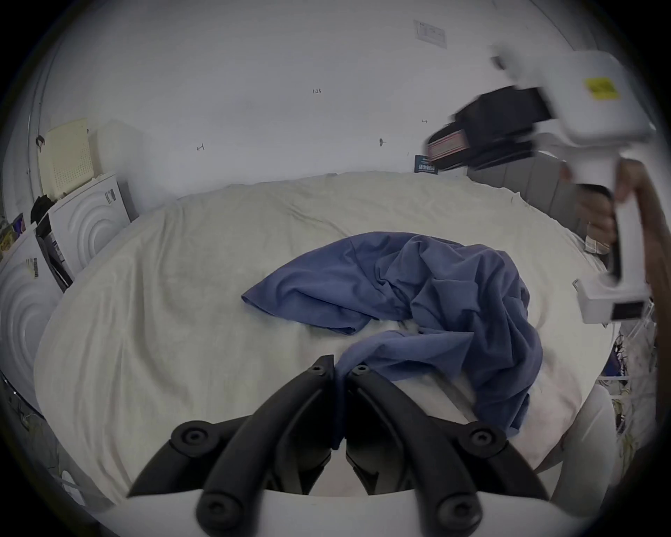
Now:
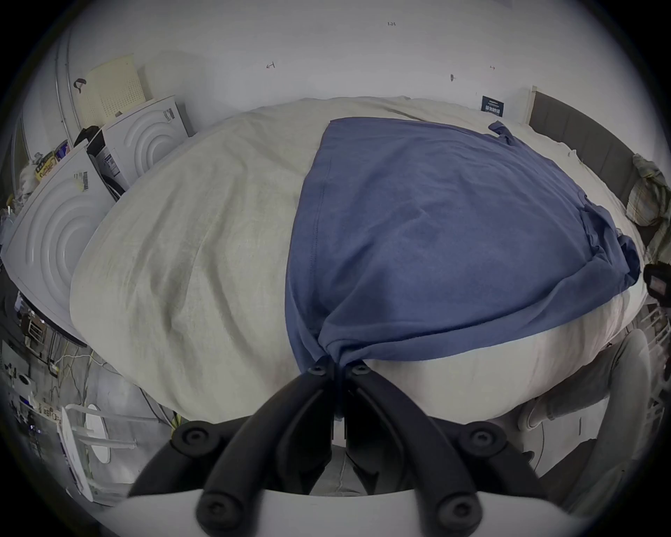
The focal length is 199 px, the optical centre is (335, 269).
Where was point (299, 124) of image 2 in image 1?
[188, 253]
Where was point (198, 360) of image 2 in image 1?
out of view
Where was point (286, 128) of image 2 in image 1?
[176, 258]
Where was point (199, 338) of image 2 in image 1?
out of view
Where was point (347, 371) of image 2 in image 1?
on the gripper
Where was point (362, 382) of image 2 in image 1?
on the gripper
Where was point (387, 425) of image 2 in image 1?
on the gripper
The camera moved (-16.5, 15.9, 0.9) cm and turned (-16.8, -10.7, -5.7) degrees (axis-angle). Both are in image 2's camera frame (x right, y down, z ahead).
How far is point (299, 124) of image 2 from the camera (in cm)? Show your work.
Match in image 1: (188, 253)
Lens distortion: too large to triangulate
Estimated depth ~ 38.1 cm
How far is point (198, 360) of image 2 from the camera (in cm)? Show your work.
Match in image 1: out of view, so can't triangulate
Estimated depth ~ 11.8 cm
